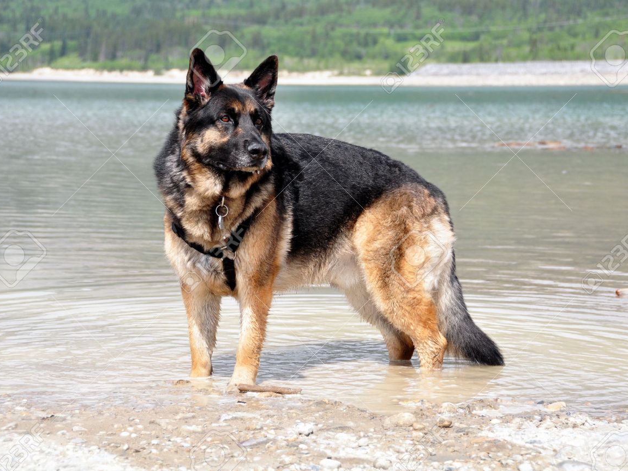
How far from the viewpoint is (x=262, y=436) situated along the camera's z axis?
15.8 ft

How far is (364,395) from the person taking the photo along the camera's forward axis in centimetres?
613

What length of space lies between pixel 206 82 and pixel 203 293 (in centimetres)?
159

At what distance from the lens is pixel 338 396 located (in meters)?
6.08

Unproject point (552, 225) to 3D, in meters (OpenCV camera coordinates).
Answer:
(4.06, -0.17, 13.70)

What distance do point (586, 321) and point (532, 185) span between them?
10809mm

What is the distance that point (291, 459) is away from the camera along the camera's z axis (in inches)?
175

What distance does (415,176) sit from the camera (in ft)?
22.4

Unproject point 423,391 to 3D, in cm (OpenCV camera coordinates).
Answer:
(85, 121, 629)

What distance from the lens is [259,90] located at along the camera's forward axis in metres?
6.07

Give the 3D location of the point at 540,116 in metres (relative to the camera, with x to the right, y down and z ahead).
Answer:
(14.22, -7.45, 50.54)

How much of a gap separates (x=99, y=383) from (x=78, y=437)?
1.48 metres

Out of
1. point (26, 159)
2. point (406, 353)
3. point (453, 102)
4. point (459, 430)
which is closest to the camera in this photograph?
point (459, 430)

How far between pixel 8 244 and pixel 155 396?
664 cm

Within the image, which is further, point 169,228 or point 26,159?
point 26,159

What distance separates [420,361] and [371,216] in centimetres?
134

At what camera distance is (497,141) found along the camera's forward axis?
1271 inches

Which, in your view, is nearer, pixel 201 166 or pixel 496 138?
pixel 201 166

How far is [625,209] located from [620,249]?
13.0ft

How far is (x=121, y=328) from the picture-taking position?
26.0ft

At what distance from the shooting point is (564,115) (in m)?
49.1

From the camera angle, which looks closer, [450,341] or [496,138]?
[450,341]

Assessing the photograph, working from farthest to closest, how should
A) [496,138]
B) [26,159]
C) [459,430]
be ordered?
1. [496,138]
2. [26,159]
3. [459,430]
